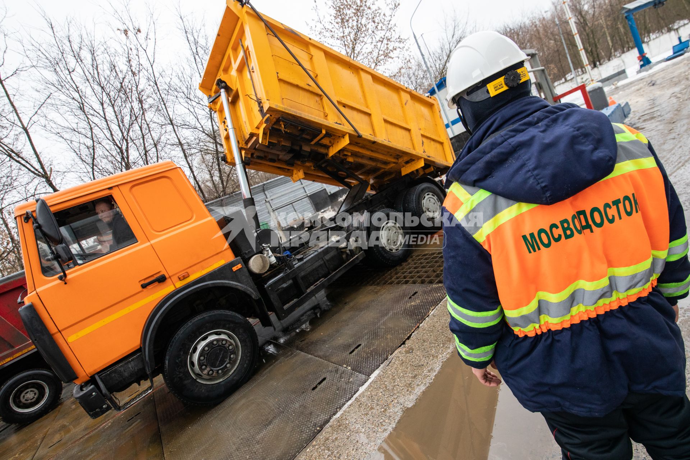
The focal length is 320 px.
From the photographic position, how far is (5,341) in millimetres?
5355

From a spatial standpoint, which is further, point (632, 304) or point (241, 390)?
point (241, 390)

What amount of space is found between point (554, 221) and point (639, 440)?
804 millimetres

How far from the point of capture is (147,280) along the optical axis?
9.87ft

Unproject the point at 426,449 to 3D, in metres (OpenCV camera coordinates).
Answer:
(0.46, 1.25, 1.84)

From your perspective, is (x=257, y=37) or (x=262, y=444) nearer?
(x=262, y=444)

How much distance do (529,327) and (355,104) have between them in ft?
12.8

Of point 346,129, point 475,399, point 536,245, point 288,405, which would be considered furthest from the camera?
point 346,129

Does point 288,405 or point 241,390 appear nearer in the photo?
point 288,405

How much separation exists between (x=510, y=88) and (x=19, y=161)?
11.5 m

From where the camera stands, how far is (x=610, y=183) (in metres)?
0.95

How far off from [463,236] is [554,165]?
33 cm

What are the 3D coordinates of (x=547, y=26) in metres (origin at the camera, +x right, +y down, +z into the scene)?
(21.25, -21.33, 33.94)

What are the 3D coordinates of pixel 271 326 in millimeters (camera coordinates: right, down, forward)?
(-987, 1307, 4363)

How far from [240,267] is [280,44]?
2591mm

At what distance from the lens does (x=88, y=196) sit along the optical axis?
2.92 meters

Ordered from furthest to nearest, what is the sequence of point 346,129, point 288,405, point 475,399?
point 346,129
point 288,405
point 475,399

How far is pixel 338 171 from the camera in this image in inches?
203

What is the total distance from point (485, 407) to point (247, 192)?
3192 millimetres

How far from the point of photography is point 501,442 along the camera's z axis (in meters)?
1.72

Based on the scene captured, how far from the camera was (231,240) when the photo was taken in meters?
3.56

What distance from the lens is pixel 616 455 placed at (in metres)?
1.01

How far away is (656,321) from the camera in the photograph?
38.2 inches
